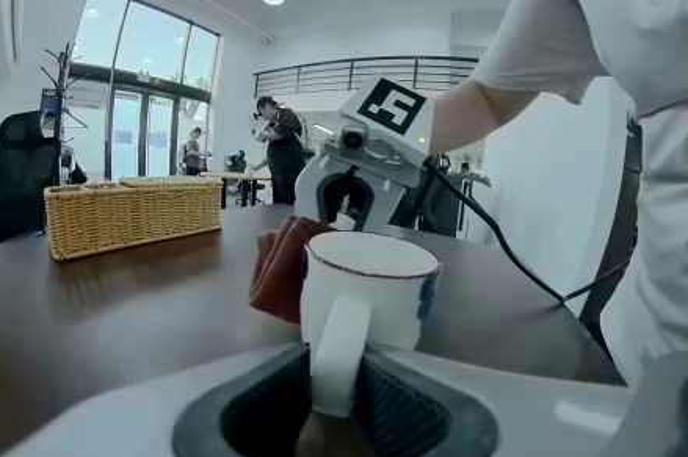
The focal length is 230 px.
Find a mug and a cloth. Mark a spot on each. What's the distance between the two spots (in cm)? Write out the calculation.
Mug: at (369, 284), depth ≈ 10.5 cm
Cloth: at (286, 269), depth ≈ 14.3 cm
Difference across the image ≈ 4.4 cm
Depth difference = 14.3 - 10.5 = 3.8 cm
Total distance = sqrt(difference across the image^2 + depth difference^2) = sqrt(4.4^2 + 3.8^2) = 5.8 cm
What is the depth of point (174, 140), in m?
4.746
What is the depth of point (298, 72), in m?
5.094
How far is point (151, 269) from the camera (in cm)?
25.8
